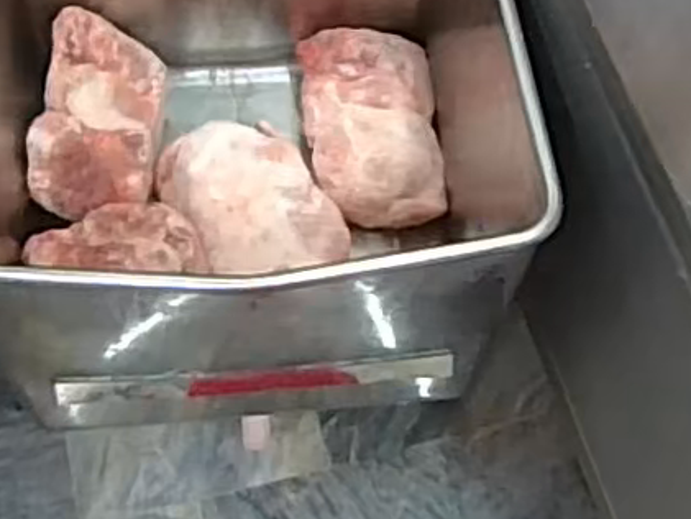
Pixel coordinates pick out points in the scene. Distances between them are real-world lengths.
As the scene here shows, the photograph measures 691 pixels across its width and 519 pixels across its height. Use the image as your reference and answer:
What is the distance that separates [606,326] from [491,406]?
1.446 feet

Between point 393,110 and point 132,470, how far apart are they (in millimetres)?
697

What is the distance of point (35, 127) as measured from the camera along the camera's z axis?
1.422 meters

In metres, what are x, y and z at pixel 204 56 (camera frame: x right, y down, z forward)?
(-0.237, -0.338, 1.659)

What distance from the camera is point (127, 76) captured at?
1.495 m

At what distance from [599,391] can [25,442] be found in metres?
0.880

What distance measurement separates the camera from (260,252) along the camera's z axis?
1401 mm

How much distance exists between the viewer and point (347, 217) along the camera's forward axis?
4.954 ft

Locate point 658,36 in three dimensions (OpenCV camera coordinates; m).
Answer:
(0.364, -0.260, 1.187)

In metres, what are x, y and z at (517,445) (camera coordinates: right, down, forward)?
(0.273, 0.298, 1.634)

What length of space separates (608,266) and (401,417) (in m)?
0.546

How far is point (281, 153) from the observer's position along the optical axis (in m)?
1.510

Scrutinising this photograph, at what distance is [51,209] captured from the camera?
56.31 inches

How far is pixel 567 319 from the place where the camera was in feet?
4.344

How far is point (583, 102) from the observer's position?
1190 millimetres

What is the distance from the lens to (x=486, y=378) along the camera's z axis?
66.11 inches
